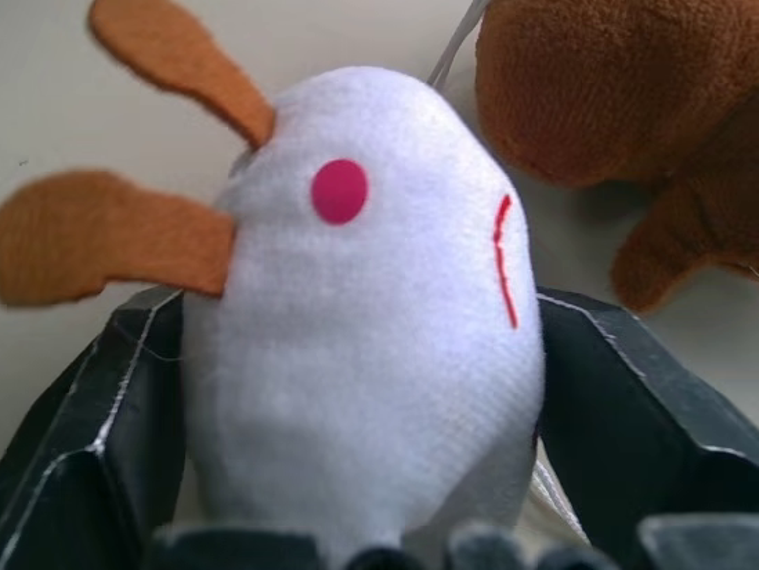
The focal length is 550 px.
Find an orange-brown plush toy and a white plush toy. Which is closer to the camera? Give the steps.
Orange-brown plush toy: pixel (618, 43), depth ≈ 10.4 cm
White plush toy: pixel (364, 363), depth ≈ 6.4 cm
Depths: 6.4 < 10.4
Answer: white plush toy
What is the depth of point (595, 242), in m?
0.124
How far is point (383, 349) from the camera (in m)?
0.064
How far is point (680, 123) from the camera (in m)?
0.106
